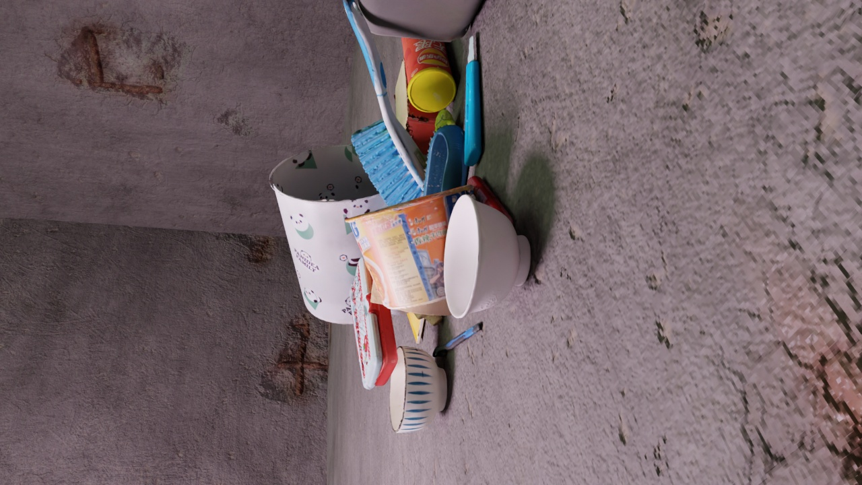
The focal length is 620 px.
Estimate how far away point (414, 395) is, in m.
0.82
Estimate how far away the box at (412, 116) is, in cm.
103.2
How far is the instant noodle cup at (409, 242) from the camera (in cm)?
71.1
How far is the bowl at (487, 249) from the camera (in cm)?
59.6
